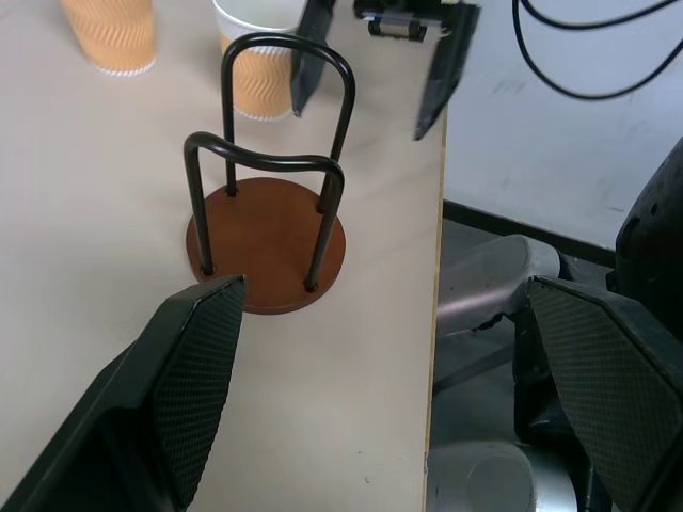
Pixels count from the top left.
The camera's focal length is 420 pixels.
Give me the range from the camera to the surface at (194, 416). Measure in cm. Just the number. 7.2
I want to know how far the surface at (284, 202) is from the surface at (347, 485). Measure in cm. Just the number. 18.2
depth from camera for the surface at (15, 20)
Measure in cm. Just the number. 35.5
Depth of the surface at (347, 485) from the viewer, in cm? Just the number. 22.0
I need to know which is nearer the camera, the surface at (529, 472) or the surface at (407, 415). surface at (407, 415)
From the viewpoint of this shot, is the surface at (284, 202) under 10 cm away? No.
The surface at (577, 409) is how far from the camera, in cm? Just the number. 8.3
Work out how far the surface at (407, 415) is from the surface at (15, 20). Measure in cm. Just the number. 44.7
